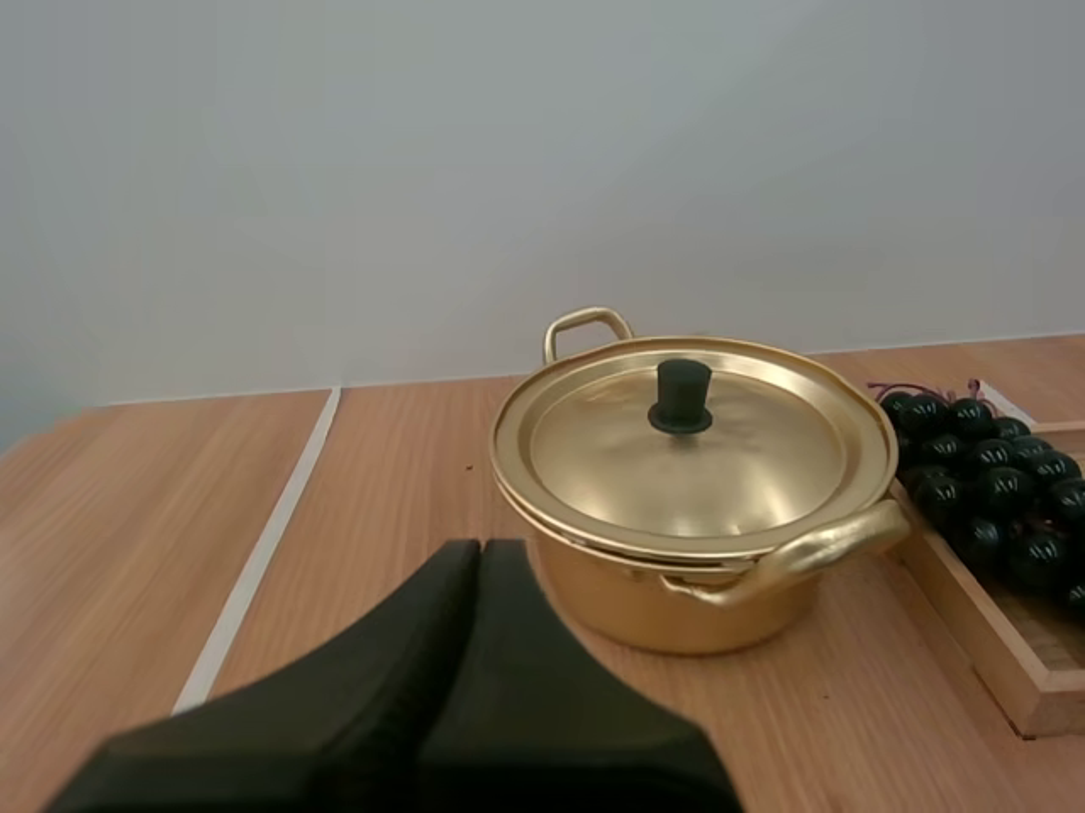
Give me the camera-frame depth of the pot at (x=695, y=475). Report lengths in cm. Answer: 25.6 centimetres.
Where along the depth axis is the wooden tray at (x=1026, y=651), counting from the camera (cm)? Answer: 23.5 centimetres.
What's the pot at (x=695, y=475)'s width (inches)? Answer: 6.2 inches.
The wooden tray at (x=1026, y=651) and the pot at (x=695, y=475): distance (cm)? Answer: 13.2 centimetres.
